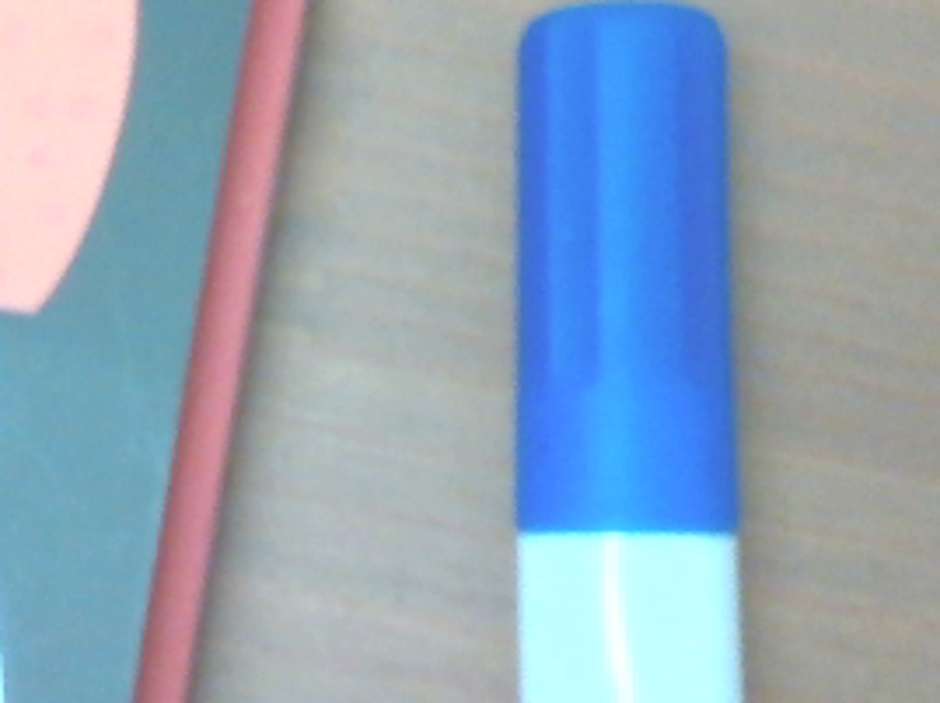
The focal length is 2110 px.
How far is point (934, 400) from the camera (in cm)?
15.5
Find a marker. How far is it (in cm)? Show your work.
Pixel: (627, 470)
Opposite edges: (518, 565), (734, 557)
Size in pixels = sqrt((734 - 518)^2 + (565 - 557)^2) = 216 px
True size: about 1.4 cm
Depth = focal length * true size / size in pixels = 2110 * 1.4 / 216 = 13.7 cm
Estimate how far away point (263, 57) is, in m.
0.15
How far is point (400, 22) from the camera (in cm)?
15.7
